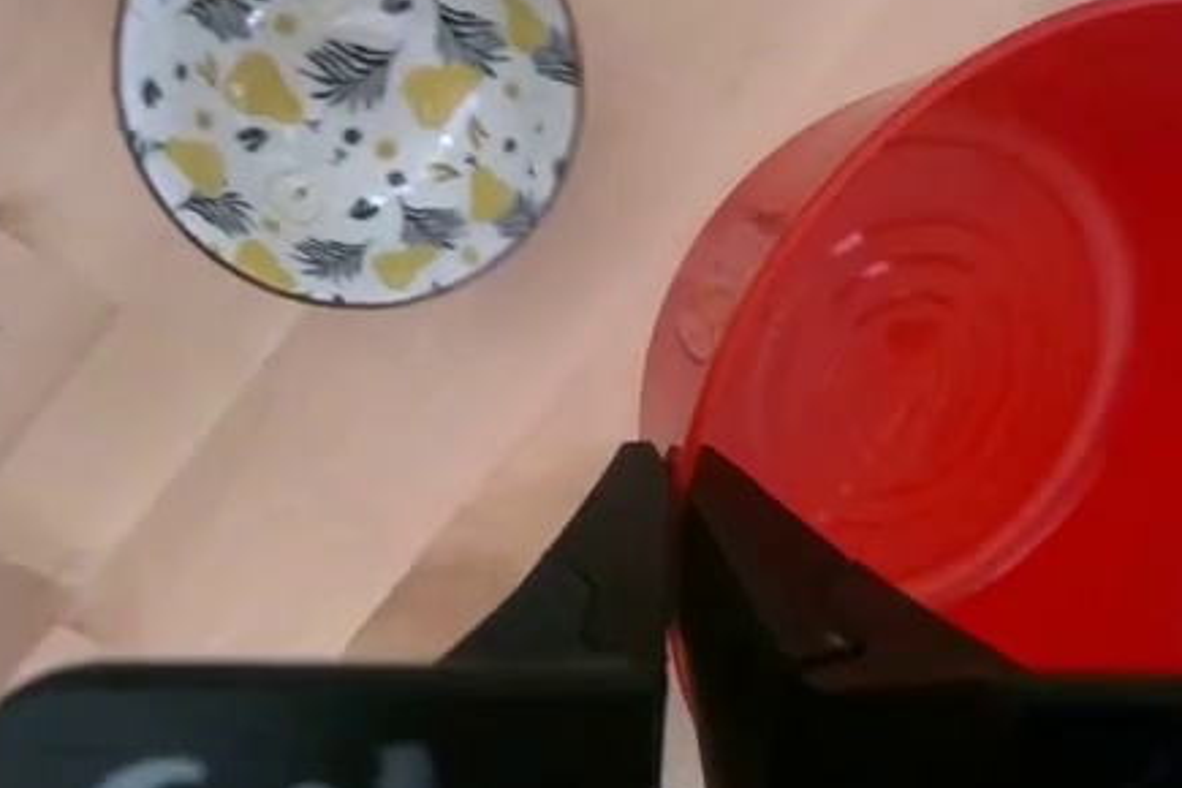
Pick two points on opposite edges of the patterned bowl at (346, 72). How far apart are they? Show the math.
True size ~ 12.0 cm
Edges: (118, 88), (577, 88)
Size in pixels = 577 - 118 = 459 px
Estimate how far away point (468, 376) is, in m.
0.328
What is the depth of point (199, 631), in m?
0.336
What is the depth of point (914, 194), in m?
0.136
